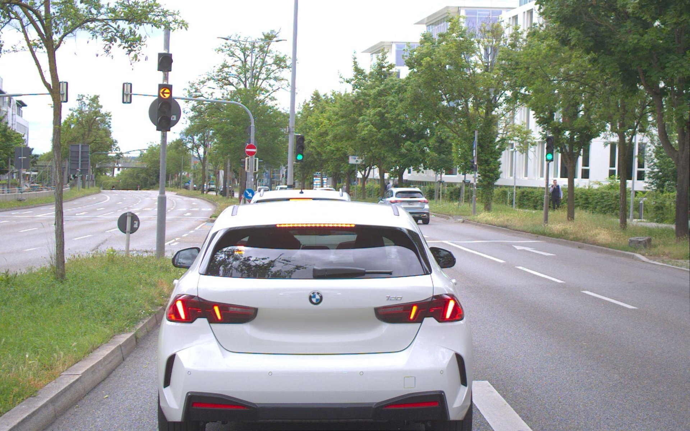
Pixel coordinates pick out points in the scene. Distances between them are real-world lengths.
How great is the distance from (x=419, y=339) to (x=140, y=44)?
9.47m

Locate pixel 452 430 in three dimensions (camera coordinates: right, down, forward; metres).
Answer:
(0.59, 1.18, 6.63)

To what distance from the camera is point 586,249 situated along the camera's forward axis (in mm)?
32276

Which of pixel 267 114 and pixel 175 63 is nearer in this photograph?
pixel 175 63

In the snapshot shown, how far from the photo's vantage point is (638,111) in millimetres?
39016

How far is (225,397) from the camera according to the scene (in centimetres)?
670

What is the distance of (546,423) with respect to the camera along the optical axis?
8.26 m

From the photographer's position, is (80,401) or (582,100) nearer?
(80,401)

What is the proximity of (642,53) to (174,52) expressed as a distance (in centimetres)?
1440

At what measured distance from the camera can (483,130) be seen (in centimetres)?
6438

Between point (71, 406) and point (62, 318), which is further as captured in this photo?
point (62, 318)

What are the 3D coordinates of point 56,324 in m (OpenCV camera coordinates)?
(-2.77, 1.09, 11.94)

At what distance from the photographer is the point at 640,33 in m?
32.7

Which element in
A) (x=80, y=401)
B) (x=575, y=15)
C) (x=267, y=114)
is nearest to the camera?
(x=80, y=401)

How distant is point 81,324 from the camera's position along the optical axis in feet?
38.6

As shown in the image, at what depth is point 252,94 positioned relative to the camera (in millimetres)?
66401

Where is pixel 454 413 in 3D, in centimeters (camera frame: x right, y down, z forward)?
(59, 106, 647)

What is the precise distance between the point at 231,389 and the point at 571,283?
1542 centimetres

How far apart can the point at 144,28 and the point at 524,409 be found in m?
9.31

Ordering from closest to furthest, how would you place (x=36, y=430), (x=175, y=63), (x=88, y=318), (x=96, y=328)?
(x=36, y=430) → (x=96, y=328) → (x=88, y=318) → (x=175, y=63)

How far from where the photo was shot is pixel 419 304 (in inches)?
257

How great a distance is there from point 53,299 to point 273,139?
2006 inches

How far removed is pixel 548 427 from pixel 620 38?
26.3 meters
